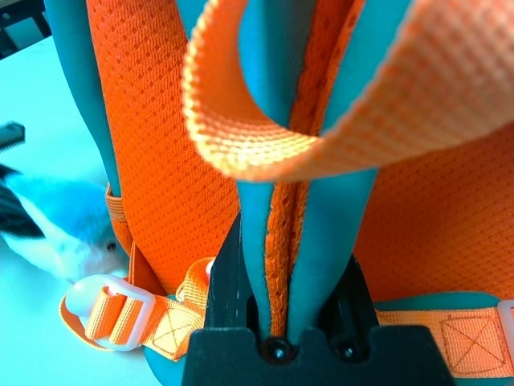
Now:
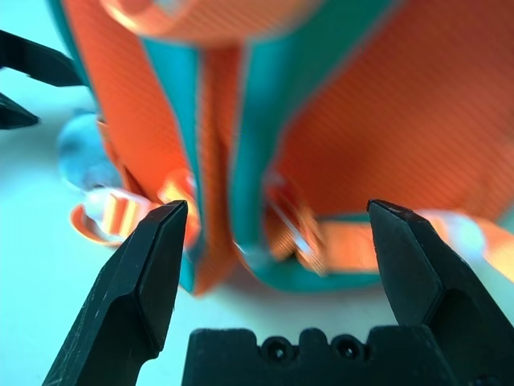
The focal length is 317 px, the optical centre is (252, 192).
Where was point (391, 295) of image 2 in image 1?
on the gripper
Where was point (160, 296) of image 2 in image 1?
on the gripper
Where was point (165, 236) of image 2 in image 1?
on the gripper
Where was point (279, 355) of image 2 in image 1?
on the gripper
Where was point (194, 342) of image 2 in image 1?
on the gripper
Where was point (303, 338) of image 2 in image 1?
on the gripper
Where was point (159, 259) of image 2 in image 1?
on the gripper
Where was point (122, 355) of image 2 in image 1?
on the gripper
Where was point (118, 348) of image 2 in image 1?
on the gripper
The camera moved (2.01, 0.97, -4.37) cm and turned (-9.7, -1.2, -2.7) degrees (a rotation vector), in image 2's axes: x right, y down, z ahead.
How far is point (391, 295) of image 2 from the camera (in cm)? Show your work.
In image 1: it moves with the camera, so can't triangulate
Depth ~ 10.6 cm
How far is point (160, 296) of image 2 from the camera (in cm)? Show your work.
In image 1: it moves with the camera, so can't triangulate
Depth ~ 9.1 cm
